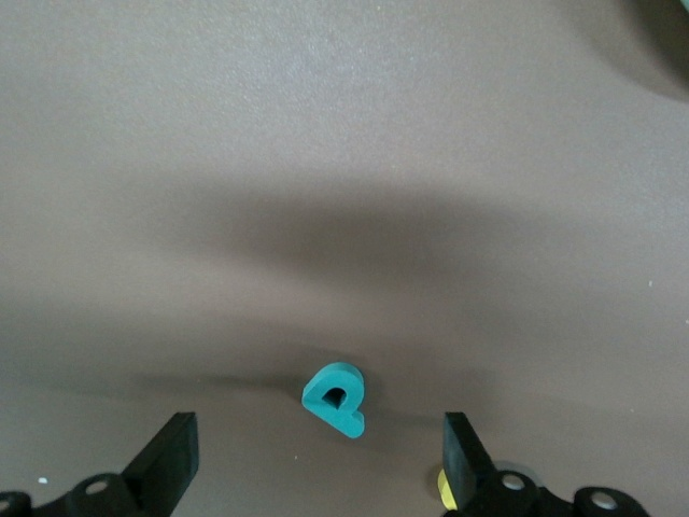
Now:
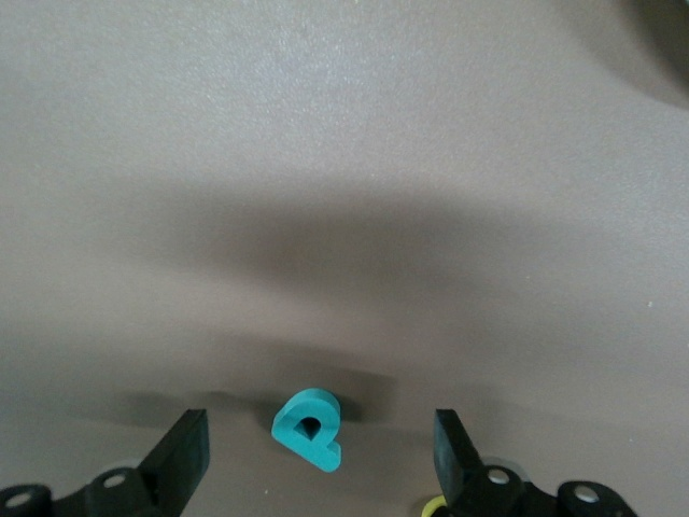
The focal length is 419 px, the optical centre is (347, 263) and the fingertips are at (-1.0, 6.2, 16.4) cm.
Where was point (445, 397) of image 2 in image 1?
[456, 377]
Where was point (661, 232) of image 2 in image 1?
[660, 216]
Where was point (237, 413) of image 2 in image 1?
[269, 383]
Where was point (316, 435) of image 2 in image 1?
[342, 404]
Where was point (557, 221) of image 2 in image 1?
[563, 207]
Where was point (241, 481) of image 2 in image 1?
[273, 447]
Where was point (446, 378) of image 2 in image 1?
[457, 360]
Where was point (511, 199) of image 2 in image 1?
[520, 187]
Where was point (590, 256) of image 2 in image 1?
[594, 239]
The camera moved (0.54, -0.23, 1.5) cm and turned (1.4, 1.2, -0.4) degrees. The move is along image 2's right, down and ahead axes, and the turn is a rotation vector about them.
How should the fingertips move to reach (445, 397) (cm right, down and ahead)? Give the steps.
Same point in image 1: (456, 377)
Lens distortion: small
Corrected for the turn = (456, 377) rotated by (-1.4, -1.2, 0.4) degrees = (447, 388)
Disparity in y = 388 - 397 = -9 px, too small to triangulate
Estimated depth ~ 16.5 cm
Right of the camera = (x - centre x) * depth / focal length = (445 - 347) * 16.5 / 419 = 3.9 cm
Down from the camera = (y - centre y) * depth / focal length = (397 - 263) * 16.5 / 419 = 5.3 cm
From the fingertips = (right, down, depth) - fingertips = (3.9, 5.3, 16.5) - (-1.0, 6.2, 16.4) = (4.9, -0.9, 0.1) cm
Between the fingers? maybe
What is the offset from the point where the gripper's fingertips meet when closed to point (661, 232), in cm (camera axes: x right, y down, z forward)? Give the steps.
Same point in image 1: (660, 216)
Lens distortion: small
Corrected for the turn = (660, 216) rotated by (-1.4, -1.2, 0.4) degrees = (646, 229)
Disparity in x = 646 - 661 = -15 px
Pixels from centre = 646 - 347 = 299 px
Depth = (focal length * move right - pixels from centre * move ahead) / disparity = (419 * 0.54 - 299 * 1.5) / (-15) = (226.26 - 448.5) / (-15) = -222.24 / (-15) = 14.8 cm
Right of the camera = (x - centre x) * depth / focal length = (661 - 347) * 14.8 / 419 = 11.1 cm
Down from the camera = (y - centre y) * depth / focal length = (232 - 263) * 14.8 / 419 = -1.1 cm
From the fingertips = (right, down, depth) - fingertips = (11.1, -1.1, 14.8) - (-1.0, 6.2, 16.4) = (12.1, -7.3, -1.6) cm
Between the fingers? no
